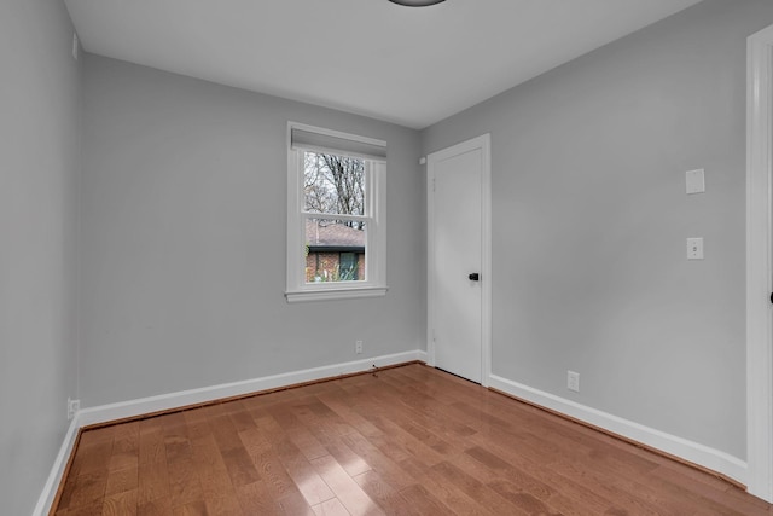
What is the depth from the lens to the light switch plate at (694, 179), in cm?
212.7
